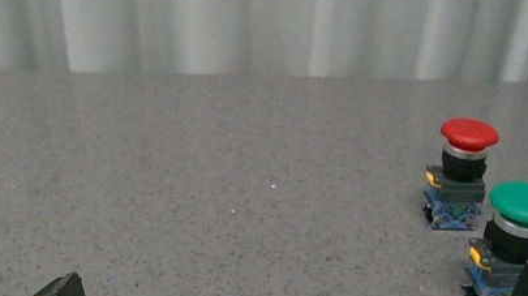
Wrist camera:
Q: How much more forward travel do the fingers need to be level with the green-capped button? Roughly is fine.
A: 0.15 m.
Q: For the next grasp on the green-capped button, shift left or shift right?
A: Right.
